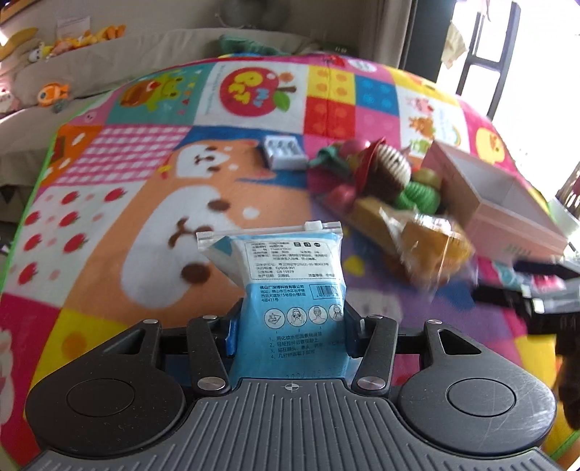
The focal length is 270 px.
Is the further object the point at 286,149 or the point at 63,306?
the point at 286,149

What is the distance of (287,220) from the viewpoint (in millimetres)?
261

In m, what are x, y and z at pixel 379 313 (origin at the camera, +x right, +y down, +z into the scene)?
(0.068, 0.056, 0.196)

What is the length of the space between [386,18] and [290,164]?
824 mm

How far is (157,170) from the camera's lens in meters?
0.317

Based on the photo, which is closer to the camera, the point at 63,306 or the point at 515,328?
the point at 63,306

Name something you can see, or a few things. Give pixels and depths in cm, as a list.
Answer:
- colourful play mat [109, 203]: 26.1 cm
- open pink box [508, 214]: 22.6 cm
- small grey battery charger [285, 152]: 35.5 cm

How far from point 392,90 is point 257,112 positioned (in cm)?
30.7

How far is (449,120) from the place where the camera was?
517mm

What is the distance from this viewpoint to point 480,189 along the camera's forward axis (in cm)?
40.2

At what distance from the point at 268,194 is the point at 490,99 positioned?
3103 mm

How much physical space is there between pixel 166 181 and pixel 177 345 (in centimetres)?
25.8

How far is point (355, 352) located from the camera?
97mm

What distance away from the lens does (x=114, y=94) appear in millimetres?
436

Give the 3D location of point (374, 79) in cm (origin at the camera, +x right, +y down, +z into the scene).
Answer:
(18.5, -35.5, 50.6)

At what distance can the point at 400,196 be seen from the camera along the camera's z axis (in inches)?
10.89

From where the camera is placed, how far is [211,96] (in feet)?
1.469

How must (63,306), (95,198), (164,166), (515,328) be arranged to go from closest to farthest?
(63,306)
(515,328)
(95,198)
(164,166)
